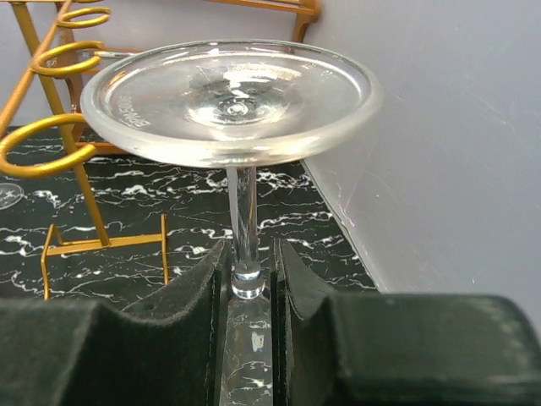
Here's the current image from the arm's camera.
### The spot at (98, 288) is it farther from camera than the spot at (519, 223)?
yes

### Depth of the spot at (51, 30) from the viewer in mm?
In camera coordinates, the spot at (51, 30) has a depth of 206 millimetres.

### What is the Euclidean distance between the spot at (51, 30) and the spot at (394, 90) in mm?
A straight line from the spot at (51, 30) to the spot at (394, 90) would be 426 millimetres long.

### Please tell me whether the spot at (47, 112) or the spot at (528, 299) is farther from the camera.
Given the spot at (47, 112) and the spot at (528, 299), the farther one from the lens is the spot at (47, 112).

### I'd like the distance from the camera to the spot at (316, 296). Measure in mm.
The spot at (316, 296) has a depth from the camera of 80 millimetres.

